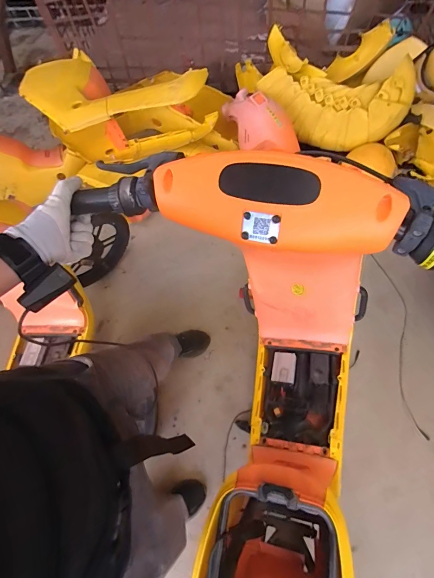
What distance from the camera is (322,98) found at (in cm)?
137.6

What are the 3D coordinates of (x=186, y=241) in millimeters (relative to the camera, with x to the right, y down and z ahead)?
(-150, -230, 1586)

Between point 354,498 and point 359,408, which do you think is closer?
point 354,498

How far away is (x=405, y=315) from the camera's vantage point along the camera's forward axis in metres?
1.415

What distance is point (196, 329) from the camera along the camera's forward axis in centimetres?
143.1

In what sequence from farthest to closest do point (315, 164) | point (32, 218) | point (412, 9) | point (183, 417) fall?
point (412, 9)
point (183, 417)
point (32, 218)
point (315, 164)

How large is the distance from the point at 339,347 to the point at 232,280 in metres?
0.591

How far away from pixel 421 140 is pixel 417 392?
1058mm

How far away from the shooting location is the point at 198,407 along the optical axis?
130.1 centimetres

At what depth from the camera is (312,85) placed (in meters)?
1.373

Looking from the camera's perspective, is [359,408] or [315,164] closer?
[315,164]

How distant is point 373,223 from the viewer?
1.186 feet

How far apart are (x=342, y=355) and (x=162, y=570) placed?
0.780 meters

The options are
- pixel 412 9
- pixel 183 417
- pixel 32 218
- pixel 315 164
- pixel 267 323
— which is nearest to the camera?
pixel 315 164

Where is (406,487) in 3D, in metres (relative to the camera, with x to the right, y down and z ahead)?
(0.673, 0.706, 1.161)

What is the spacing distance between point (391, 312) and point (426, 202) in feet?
3.933

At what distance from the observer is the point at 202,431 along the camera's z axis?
1278 mm

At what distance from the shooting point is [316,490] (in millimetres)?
630

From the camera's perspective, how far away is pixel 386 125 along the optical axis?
1.323 metres

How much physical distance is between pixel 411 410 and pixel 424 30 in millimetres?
1700

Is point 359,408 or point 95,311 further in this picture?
point 95,311

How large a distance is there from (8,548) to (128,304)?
4.262 feet

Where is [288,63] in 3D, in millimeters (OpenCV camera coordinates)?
(301, -955, 1384)
